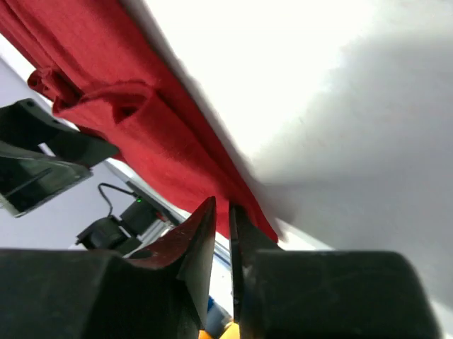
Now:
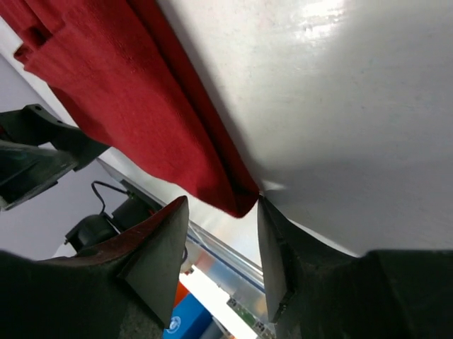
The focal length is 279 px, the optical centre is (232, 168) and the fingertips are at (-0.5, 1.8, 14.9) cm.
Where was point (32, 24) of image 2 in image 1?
[53, 68]
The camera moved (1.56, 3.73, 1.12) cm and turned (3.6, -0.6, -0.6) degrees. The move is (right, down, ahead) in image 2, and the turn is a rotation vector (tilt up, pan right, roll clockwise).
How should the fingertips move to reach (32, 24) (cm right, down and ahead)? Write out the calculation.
Same point in image 1: (53, 68)
Lens distortion: small
Without the rotation = (53, 68) rotated by (-3.6, 0.6, 0.6) degrees = (62, 86)
Disparity in y = 86 - 24 = 62 px
Pixels from centre = 86 - 168 = -82 px
Depth = (focal length · move down - pixels from centre · move ahead) / disparity = (279 · 3.73 - (-82) · 1.12) / 62 = (1040.67 - (-91.84)) / 62 = 1132.51 / 62 = 18.3 cm
Right of the camera ≈ -13.3 cm
Down from the camera ≈ -9.6 cm
From the fingertips = (right, down, depth) - fingertips = (-13.3, -9.6, 18.3) - (-0.5, 1.8, 14.9) = (-12.8, -11.4, 3.4) cm
Between the fingers? no
